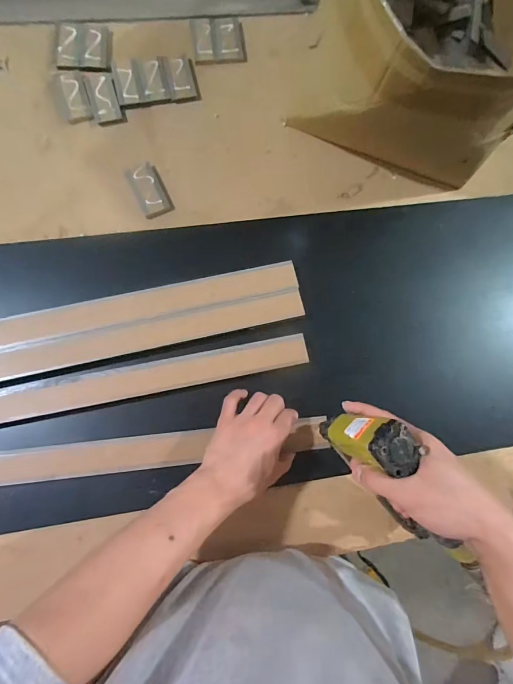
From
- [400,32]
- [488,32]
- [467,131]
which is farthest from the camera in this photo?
[488,32]

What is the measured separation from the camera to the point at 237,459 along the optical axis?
1.211 ft

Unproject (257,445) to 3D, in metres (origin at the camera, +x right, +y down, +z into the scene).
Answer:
(0.002, 0.112, 0.379)

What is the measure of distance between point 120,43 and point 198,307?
0.44 metres

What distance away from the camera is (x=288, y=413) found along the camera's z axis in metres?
0.42

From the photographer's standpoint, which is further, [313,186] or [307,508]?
[313,186]

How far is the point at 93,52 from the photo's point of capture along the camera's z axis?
52.7 centimetres

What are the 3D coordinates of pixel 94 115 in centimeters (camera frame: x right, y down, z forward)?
(-24.3, -34.1, 52.4)

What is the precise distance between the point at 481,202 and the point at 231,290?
0.42 meters

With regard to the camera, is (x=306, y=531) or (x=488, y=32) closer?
(x=306, y=531)

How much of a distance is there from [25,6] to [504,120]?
27.07 inches

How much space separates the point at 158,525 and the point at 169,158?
19.36 inches

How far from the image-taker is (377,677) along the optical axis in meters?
0.28

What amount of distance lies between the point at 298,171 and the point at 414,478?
1.479ft

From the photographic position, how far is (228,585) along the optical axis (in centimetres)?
34.0

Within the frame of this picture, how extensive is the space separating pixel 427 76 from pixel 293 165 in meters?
0.23

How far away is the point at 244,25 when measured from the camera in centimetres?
57.1

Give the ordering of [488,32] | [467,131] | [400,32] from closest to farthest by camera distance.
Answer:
[400,32]
[467,131]
[488,32]

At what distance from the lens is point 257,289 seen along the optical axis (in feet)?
1.61

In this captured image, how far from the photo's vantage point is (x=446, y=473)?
12.04 inches

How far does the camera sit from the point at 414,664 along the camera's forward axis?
0.37 meters

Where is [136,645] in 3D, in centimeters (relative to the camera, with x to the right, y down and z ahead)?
(-9.3, 23.6, 27.1)
